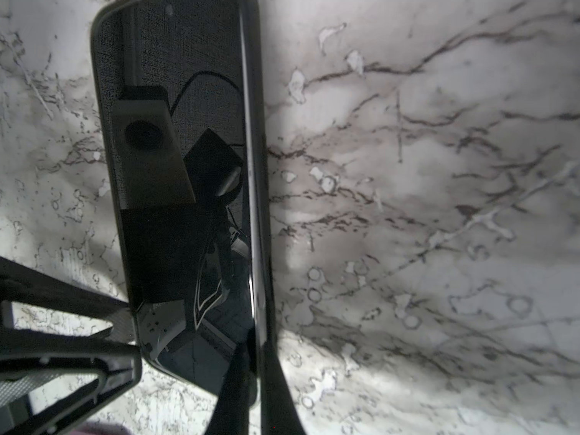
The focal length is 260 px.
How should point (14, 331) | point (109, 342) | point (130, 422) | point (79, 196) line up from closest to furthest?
point (14, 331) < point (109, 342) < point (79, 196) < point (130, 422)

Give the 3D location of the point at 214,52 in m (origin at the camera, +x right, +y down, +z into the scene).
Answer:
(-0.026, -0.053, 0.084)

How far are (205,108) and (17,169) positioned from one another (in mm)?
143

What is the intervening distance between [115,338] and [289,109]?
0.12 meters

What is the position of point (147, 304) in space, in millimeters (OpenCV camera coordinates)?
(-68, 39, 115)

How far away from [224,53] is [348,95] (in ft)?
0.14

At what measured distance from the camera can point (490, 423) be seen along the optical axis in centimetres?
9.6

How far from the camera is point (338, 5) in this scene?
79 millimetres

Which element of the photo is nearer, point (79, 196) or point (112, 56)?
point (112, 56)

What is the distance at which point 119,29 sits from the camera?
0.09m

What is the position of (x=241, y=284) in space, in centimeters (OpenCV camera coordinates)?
(-2.0, 2.4, 10.0)

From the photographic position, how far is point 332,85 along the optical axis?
0.278 ft

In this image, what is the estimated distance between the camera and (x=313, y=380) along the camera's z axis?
11.1 centimetres

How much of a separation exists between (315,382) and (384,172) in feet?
0.27

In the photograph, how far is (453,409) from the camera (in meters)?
0.10

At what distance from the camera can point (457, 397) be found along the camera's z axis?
97 millimetres

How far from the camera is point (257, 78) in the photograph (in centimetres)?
8.7

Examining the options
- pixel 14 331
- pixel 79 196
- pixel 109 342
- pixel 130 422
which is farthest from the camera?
pixel 130 422

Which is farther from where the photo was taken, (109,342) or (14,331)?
(109,342)

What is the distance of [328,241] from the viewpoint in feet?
0.32

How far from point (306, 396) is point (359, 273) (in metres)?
0.06

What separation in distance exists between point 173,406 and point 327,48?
0.18 meters

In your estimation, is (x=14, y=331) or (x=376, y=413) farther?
(x=376, y=413)
